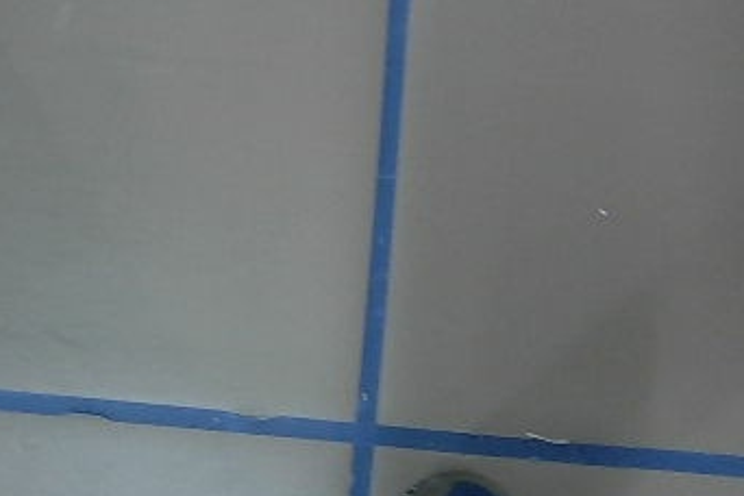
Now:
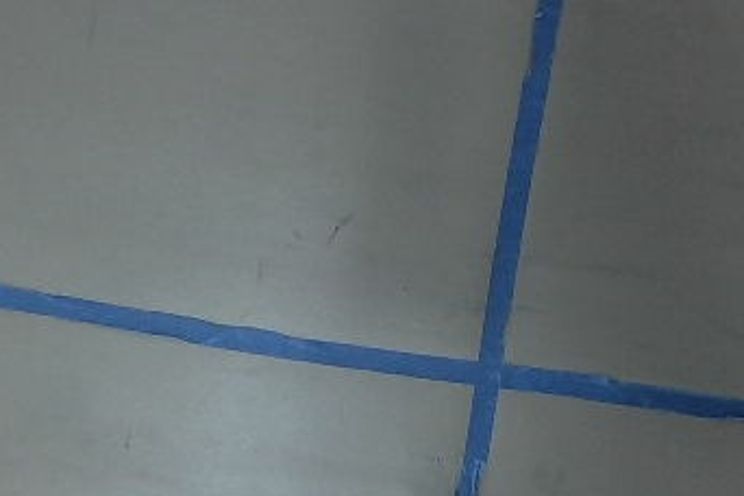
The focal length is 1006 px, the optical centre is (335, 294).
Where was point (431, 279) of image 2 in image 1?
out of view
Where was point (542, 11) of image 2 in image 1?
out of view
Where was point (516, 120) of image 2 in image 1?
out of view
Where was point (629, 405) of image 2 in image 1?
out of view
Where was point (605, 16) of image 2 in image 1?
out of view
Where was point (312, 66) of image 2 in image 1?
out of view
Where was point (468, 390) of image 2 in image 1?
out of view
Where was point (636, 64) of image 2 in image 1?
out of view
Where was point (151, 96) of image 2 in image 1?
out of view
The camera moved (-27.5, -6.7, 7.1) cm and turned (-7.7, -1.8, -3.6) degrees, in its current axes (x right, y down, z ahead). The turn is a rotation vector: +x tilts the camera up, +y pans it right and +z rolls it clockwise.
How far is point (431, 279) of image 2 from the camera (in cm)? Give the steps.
Match in image 1: out of view, so can't triangulate
Estimated depth ≈ 41.4 cm
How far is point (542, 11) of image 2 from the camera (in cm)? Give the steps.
Match in image 1: out of view, so can't triangulate
Estimated depth ≈ 39.8 cm
